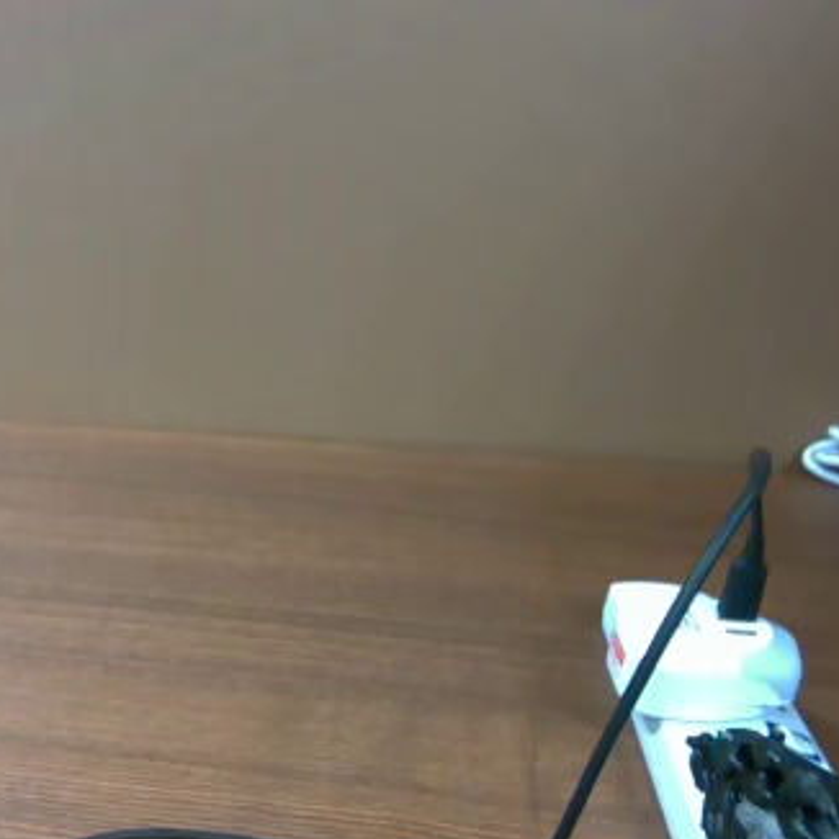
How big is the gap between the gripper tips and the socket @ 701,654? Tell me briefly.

About 28.3 centimetres from the socket @ 701,654.

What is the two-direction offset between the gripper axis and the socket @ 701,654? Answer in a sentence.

Go 15.4 centimetres right and 13.4 centimetres down.

